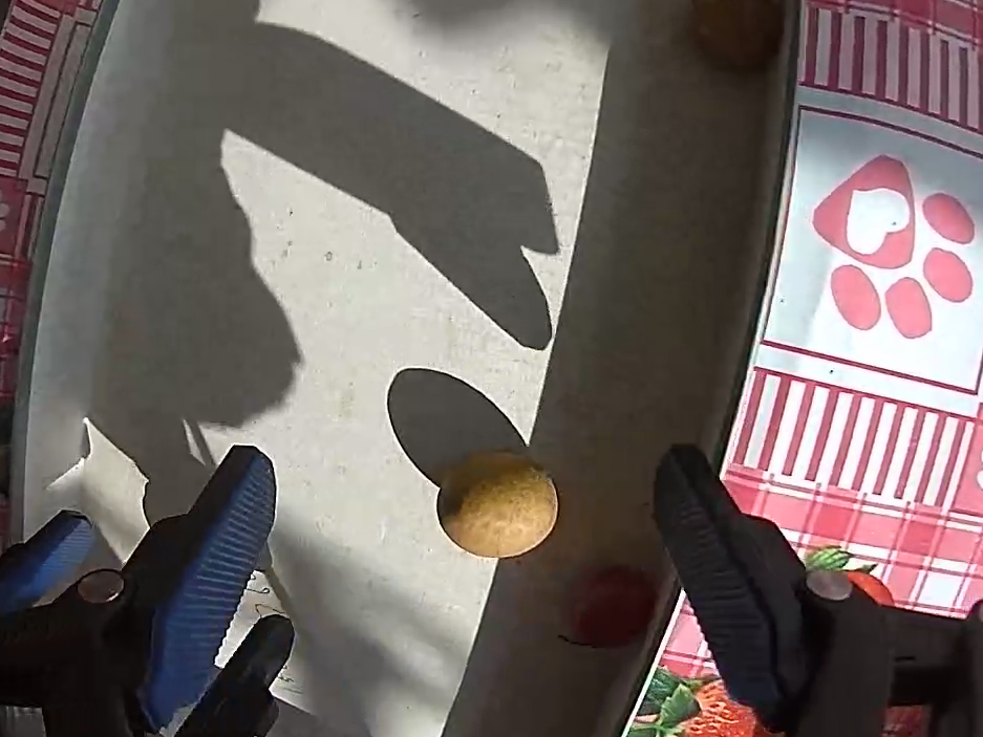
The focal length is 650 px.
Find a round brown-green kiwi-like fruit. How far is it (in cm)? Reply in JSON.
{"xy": [498, 503], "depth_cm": 14.1}
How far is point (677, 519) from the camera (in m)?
0.10
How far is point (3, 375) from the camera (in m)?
0.21
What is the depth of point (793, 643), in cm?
6.4
